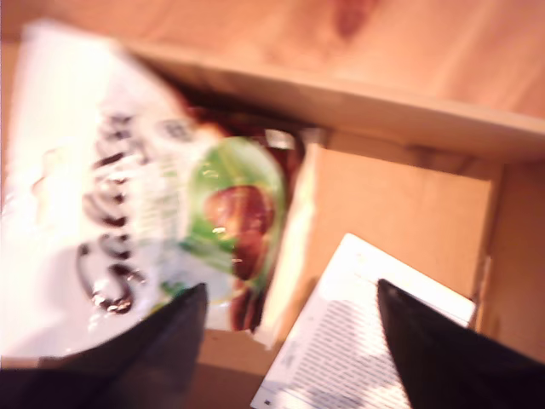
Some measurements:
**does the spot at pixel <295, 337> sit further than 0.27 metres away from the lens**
no

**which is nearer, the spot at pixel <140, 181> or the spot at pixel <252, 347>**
the spot at pixel <140, 181>

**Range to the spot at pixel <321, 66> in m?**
0.213 metres

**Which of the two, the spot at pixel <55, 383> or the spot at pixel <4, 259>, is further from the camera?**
the spot at pixel <4, 259>

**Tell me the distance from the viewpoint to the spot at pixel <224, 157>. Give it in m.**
0.162 metres

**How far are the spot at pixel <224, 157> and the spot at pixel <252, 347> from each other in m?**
0.112 metres

